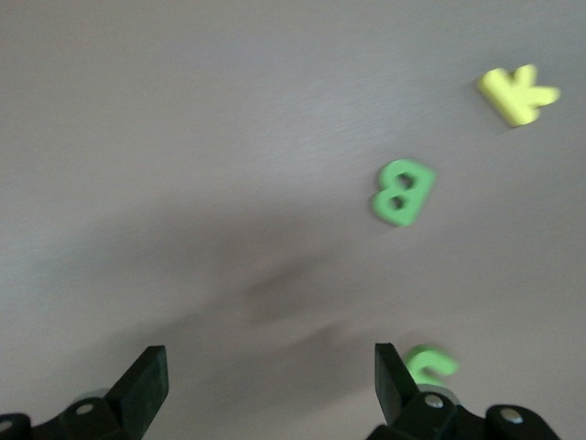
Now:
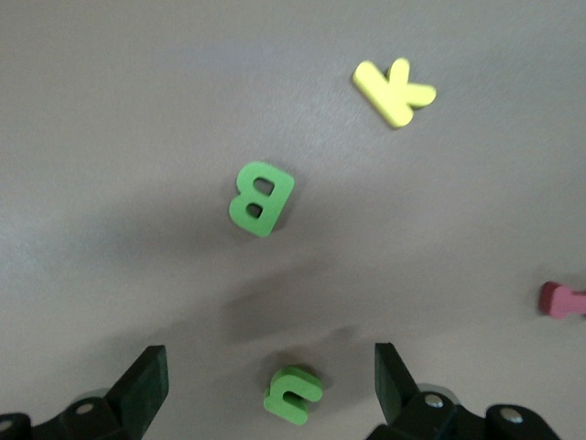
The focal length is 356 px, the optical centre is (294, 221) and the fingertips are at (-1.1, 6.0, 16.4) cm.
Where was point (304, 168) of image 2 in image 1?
[437, 164]
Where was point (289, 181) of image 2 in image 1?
[431, 176]
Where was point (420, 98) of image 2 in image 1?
[543, 99]
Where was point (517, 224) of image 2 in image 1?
out of view
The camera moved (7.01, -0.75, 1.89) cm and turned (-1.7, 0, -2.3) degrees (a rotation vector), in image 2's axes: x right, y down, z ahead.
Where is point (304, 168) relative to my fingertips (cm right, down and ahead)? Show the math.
In image 1: (437, 164)
Lens distortion: small
With the camera's turn undone = (437, 164) rotated by (1.7, 0, 2.3) degrees = (440, 159)
Disparity in x = 440 - 304 = 136 px
Pixels from centre = 440 - 294 = 146 px
Depth = (focal length × move right - pixels from centre × move ahead) / disparity = (356 × 7.01 - 146 × 1.89) / 136 = (2495.56 - 275.94) / 136 = 2219.62 / 136 = 16.3 cm
Right of the camera = (x - centre x) × depth / focal length = (304 - 294) × 16.3 / 356 = 0.5 cm
Down from the camera = (y - centre y) × depth / focal length = (168 - 221) × 16.3 / 356 = -2.4 cm
From the fingertips = (right, down, depth) - fingertips = (0.5, -2.4, 16.3) - (-1.1, 6.0, 16.4) = (1.6, -8.4, -0.1) cm
Would the fingertips close on that exact spot? no
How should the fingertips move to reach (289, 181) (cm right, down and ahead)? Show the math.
In image 1: (431, 176)
Lens distortion: small
With the camera's turn undone = (431, 176) rotated by (1.7, 0, 2.3) degrees = (433, 171)
Disparity in x = 433 - 289 = 144 px
Pixels from centre = 433 - 294 = 139 px
Depth = (focal length × move right - pixels from centre × move ahead) / disparity = (356 × 7.01 - 139 × 1.89) / 144 = (2495.56 - 262.71) / 144 = 2232.85 / 144 = 15.5 cm
Right of the camera = (x - centre x) × depth / focal length = (289 - 294) × 15.5 / 356 = -0.2 cm
Down from the camera = (y - centre y) × depth / focal length = (181 - 221) × 15.5 / 356 = -1.7 cm
From the fingertips = (right, down, depth) - fingertips = (-0.2, -1.7, 15.5) - (-1.1, 6.0, 16.4) = (0.9, -7.7, -0.9) cm
Would the fingertips close on that exact spot? no
